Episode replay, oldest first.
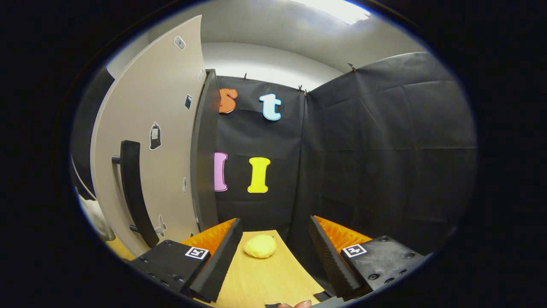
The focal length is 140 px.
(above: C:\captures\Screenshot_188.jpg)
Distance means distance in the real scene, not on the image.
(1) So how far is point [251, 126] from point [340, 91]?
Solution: approx. 69.6 centimeters
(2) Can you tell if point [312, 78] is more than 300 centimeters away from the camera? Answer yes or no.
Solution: no
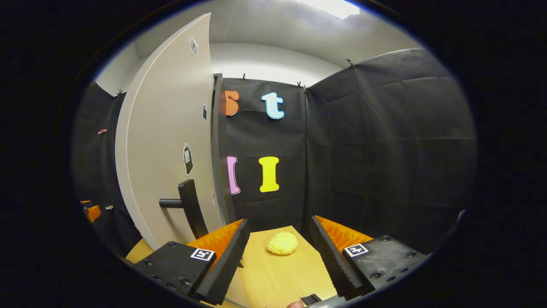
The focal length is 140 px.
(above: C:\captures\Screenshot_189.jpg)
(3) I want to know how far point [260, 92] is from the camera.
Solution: approx. 100.1 centimeters
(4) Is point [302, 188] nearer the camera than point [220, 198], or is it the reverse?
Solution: point [220, 198]
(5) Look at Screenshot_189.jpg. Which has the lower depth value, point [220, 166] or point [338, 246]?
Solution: point [338, 246]
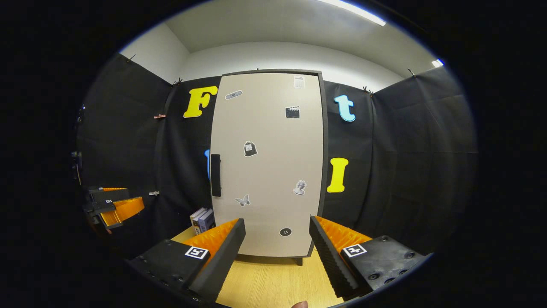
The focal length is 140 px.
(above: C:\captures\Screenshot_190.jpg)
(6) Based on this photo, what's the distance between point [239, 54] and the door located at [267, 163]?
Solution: approx. 142.7 centimeters
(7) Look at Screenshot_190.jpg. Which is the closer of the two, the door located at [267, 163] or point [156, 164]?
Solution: the door located at [267, 163]
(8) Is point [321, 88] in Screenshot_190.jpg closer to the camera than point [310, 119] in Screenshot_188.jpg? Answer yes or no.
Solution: yes
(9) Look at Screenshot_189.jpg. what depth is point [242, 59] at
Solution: approx. 104.5 centimeters
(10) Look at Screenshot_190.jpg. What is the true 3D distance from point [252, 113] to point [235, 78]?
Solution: approx. 19.6 centimeters
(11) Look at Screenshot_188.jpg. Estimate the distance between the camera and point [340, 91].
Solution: approx. 74.7 centimeters
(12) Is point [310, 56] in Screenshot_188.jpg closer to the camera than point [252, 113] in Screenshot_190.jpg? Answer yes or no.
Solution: no
